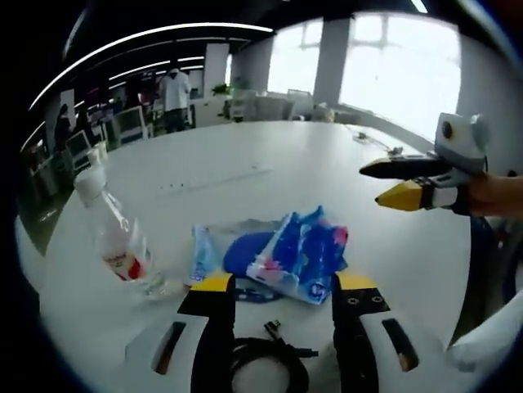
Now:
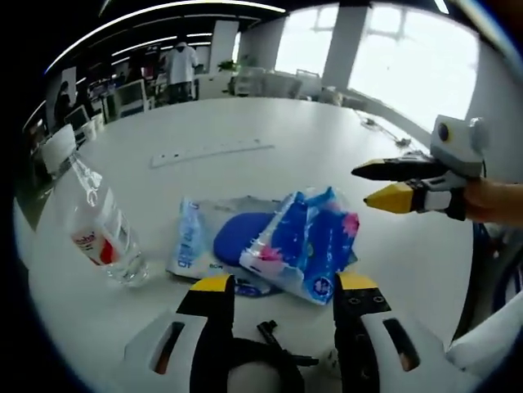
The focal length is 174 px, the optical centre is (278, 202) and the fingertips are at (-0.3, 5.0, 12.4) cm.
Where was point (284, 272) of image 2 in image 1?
[283, 279]
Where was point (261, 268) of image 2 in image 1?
[265, 277]
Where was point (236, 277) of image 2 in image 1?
[244, 286]
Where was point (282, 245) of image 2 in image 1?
[281, 258]
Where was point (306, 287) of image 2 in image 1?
[303, 291]
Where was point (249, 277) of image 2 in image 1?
[255, 286]
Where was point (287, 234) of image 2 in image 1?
[284, 248]
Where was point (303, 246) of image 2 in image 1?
[298, 256]
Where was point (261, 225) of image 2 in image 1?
[263, 243]
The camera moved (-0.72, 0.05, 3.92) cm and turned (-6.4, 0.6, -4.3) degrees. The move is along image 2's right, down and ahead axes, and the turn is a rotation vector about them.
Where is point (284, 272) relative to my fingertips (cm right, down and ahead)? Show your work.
Same point in image 1: (283, 279)
Lens distortion: too large to triangulate
Estimated depth ≈ 14.8 cm
Right of the camera ≈ 0.5 cm
Down from the camera ≈ 6.3 cm
Offset = (right, down, depth) - fingertips = (0.5, 6.3, 14.8) - (-0.3, 5.0, 12.4) = (0.8, 1.3, 2.4) cm
Would the fingertips close on that exact spot? no
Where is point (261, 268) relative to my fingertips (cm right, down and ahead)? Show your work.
Same point in image 1: (265, 277)
Lens distortion: too large to triangulate
Estimated depth ≈ 16.1 cm
Right of the camera ≈ -1.6 cm
Down from the camera ≈ 6.5 cm
Offset = (right, down, depth) - fingertips = (-1.6, 6.5, 16.1) - (-0.3, 5.0, 12.4) = (-1.3, 1.5, 3.7) cm
Would the fingertips close on that exact spot? no
